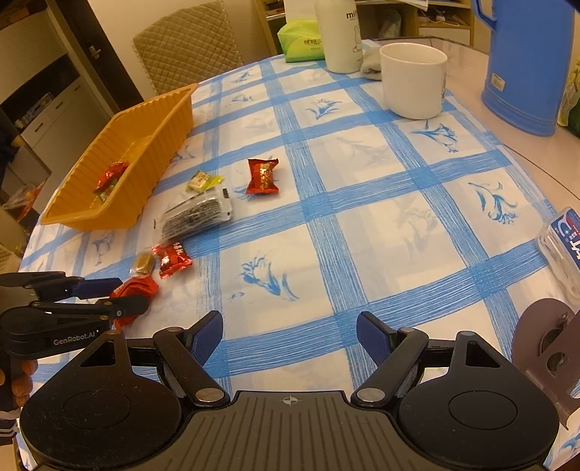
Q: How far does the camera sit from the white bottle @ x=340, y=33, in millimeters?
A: 349 millimeters
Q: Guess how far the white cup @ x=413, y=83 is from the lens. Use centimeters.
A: 25.2 centimeters
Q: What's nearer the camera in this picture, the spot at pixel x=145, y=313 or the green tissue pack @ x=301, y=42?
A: The spot at pixel x=145, y=313
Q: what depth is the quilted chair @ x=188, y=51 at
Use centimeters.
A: 92.9 centimeters
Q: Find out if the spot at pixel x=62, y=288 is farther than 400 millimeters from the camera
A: No
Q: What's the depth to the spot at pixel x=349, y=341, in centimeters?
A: 17.9 centimeters
